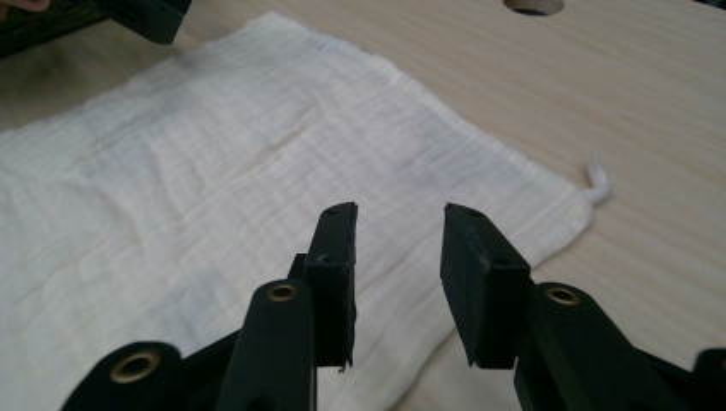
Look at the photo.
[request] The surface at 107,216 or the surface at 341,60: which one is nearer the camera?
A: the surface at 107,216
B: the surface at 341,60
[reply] A
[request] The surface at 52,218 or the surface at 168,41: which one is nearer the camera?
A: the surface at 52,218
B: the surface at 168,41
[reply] A
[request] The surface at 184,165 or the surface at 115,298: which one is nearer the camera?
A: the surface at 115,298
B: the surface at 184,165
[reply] A
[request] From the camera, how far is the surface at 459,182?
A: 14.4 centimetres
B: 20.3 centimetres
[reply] B
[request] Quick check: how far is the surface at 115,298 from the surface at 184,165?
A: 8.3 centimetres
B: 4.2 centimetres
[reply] A
